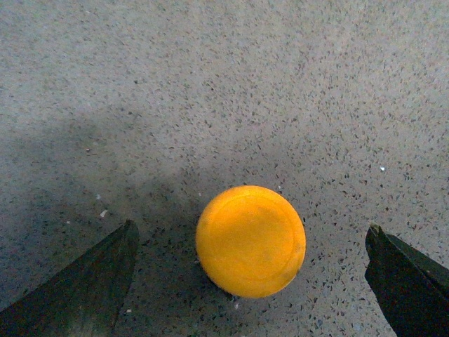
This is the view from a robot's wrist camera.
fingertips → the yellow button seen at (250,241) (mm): 12
